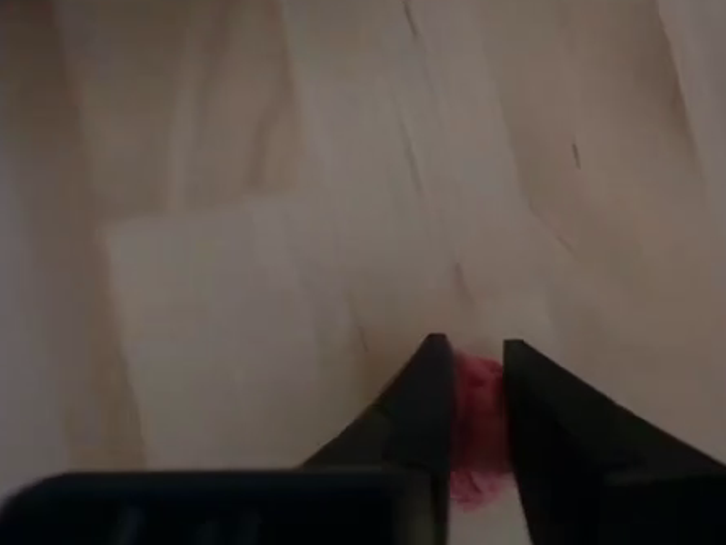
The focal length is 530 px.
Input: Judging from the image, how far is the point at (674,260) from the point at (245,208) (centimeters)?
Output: 10.4 cm.
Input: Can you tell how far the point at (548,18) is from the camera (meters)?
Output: 0.129 m.
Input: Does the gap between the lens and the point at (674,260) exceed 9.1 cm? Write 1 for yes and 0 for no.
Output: 1
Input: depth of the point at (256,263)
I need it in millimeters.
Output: 122 mm.
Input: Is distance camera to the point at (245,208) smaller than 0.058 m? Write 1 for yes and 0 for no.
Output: 0
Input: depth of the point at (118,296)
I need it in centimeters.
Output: 12.1 cm.
